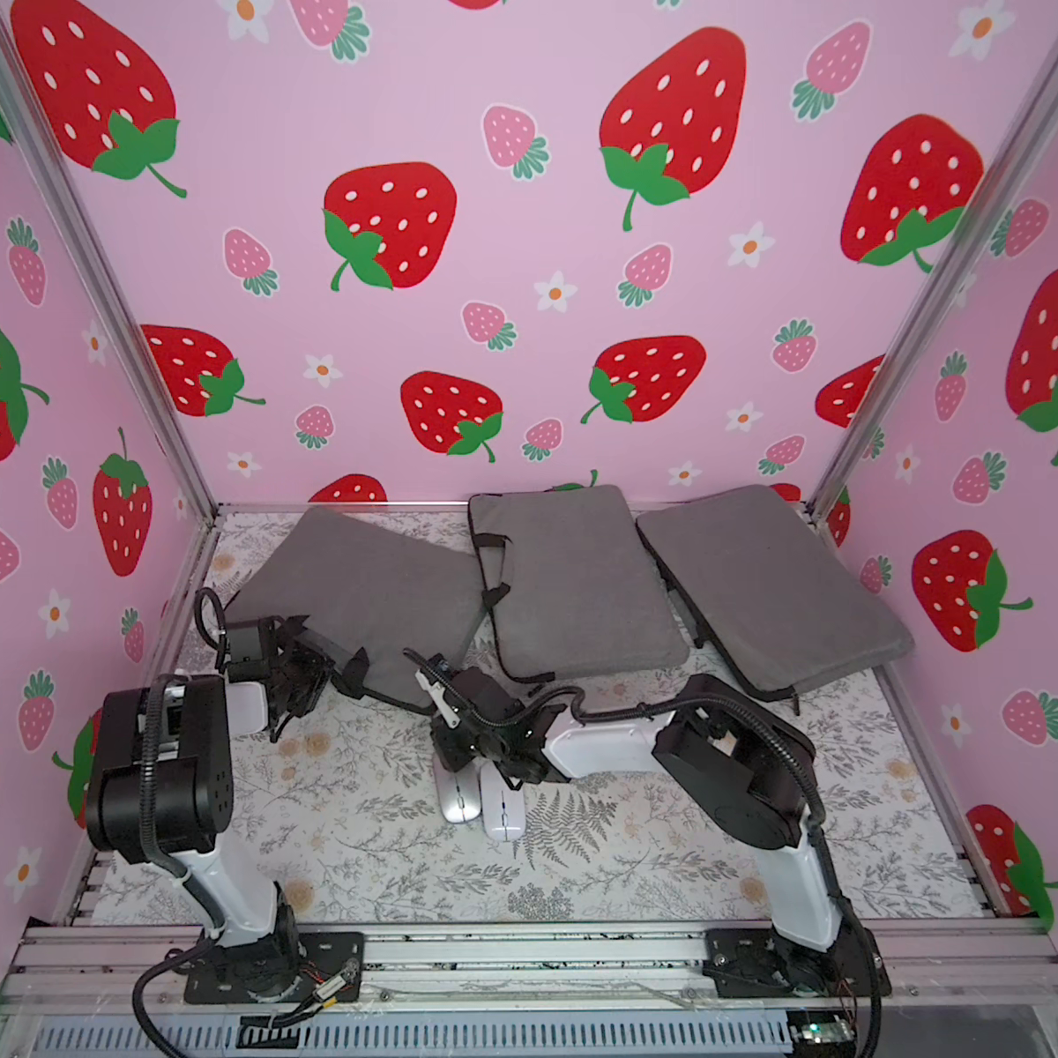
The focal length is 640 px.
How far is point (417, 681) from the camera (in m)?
0.963
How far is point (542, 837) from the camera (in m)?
0.854
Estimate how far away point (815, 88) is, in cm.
76.2
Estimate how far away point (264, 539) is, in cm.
119.7
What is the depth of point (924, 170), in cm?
82.5
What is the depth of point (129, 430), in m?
1.010
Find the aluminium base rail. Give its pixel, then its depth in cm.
(53, 972), 76.3 cm
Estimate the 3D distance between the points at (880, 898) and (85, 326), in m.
1.307
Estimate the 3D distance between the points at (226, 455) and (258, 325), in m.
0.288
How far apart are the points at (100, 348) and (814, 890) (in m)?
1.112
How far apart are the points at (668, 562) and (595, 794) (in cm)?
42.1
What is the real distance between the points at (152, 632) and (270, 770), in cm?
36.9
